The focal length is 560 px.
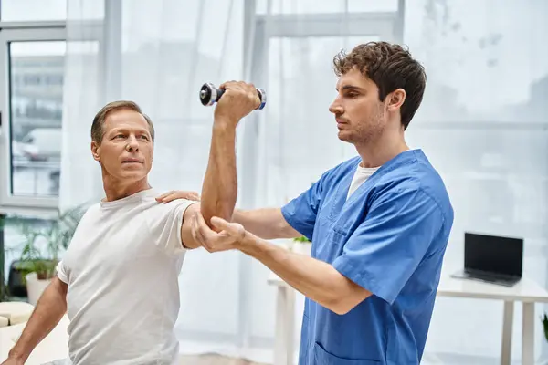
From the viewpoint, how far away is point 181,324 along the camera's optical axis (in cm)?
317

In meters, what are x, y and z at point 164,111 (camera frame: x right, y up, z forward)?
(-0.60, 0.39, 3.07)

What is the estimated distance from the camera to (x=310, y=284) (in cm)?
118

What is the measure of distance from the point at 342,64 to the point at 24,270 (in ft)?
8.58

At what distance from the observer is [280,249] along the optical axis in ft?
3.86

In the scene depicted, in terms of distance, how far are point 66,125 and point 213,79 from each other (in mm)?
903

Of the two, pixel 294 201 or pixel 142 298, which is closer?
pixel 142 298

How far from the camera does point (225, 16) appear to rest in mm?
2961

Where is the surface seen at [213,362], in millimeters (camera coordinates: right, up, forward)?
(-329, -977, 3016)

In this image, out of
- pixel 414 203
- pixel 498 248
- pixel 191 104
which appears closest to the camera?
pixel 414 203

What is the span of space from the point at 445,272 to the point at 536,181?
0.73 m

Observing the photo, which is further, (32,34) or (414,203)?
(32,34)

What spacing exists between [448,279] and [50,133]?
254 cm

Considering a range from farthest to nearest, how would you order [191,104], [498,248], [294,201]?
[191,104] > [498,248] > [294,201]

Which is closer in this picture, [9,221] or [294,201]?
[294,201]

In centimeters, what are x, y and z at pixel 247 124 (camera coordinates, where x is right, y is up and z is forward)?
(-14, 31, 298)

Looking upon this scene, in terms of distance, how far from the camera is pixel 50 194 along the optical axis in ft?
11.7

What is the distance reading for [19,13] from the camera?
3.45 meters

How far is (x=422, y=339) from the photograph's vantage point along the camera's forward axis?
141 cm

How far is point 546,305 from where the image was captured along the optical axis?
2852 mm

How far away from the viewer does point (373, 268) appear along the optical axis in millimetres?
1209

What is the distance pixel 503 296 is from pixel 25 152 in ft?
9.59

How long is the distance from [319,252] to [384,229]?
29 cm
